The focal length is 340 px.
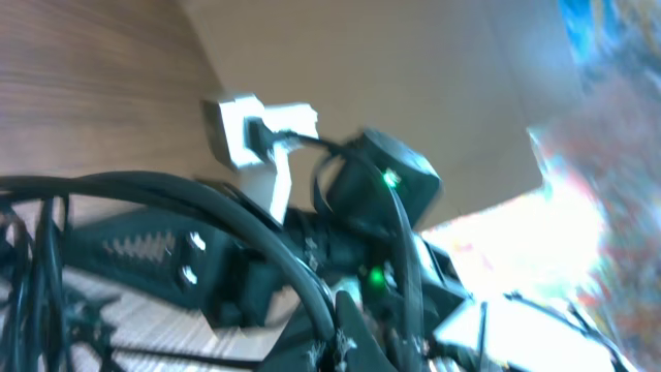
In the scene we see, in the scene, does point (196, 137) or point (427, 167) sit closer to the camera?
point (427, 167)

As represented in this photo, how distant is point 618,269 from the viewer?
7.795ft

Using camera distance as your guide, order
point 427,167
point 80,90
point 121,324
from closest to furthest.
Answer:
1. point 427,167
2. point 121,324
3. point 80,90

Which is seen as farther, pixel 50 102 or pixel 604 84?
pixel 604 84

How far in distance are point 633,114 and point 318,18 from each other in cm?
244.3

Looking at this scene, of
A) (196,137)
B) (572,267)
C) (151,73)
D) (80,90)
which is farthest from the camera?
(572,267)

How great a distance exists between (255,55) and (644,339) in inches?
131.00

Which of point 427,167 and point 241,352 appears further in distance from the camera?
point 241,352

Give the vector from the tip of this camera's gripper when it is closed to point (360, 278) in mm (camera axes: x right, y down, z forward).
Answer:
(24, 38, 168)

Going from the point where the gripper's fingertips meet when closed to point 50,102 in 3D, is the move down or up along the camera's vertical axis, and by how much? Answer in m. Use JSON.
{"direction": "up", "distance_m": 0.128}

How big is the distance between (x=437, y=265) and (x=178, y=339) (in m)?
0.333

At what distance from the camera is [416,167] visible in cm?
23.1

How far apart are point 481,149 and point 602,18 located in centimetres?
206.5

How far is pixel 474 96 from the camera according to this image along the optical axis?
797 millimetres

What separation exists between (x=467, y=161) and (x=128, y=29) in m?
0.762

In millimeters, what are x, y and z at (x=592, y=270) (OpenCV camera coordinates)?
(1892, 602, 2401)

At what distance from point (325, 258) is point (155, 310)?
275mm

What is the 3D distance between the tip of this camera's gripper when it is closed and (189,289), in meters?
0.126

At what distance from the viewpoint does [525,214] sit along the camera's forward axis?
2.391m

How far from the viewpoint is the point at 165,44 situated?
2.151 feet

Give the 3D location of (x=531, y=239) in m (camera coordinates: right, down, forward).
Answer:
(1.456, 0.379, 2.421)

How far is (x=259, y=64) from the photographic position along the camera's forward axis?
0.821 meters

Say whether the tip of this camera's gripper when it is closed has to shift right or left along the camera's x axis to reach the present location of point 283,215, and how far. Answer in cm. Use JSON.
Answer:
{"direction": "left", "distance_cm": 3.1}

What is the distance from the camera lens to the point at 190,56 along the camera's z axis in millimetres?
739

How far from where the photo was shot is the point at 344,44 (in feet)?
2.606

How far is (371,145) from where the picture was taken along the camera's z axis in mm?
233

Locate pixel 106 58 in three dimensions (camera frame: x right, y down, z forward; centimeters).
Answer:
(-32.8, -18.8, 48.4)
